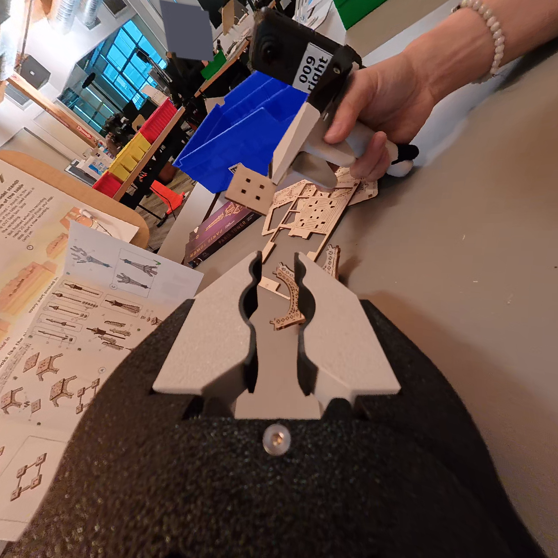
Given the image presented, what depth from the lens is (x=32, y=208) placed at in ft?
1.085

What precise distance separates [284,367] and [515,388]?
0.155 m

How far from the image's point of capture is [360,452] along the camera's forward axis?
4.8 centimetres

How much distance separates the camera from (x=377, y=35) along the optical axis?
0.470m

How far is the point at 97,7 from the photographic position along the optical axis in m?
4.768

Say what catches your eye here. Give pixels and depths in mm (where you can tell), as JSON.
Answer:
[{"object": "grey table", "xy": [452, 271], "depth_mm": 176}, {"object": "purple box", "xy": [217, 238], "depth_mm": 396}, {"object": "curved lattice leg", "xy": [295, 317]}, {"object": "blue bin", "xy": [241, 136], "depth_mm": 371}]

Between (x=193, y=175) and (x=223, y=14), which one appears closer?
(x=193, y=175)

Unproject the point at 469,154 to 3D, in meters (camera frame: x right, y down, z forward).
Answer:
(0.176, -0.116, 0.217)

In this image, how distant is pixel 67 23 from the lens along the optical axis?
449.9 cm

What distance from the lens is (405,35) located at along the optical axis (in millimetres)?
394

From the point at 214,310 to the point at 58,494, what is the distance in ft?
0.186

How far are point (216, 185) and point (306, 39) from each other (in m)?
0.349

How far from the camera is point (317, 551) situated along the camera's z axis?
3.7 cm

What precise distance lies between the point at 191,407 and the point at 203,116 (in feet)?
13.826

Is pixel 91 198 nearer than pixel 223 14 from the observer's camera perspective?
Yes

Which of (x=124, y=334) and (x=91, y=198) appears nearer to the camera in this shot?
(x=124, y=334)

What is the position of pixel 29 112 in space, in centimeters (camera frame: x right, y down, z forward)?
(-513.5, -344.0, 482.4)

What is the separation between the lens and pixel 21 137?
4.807 metres
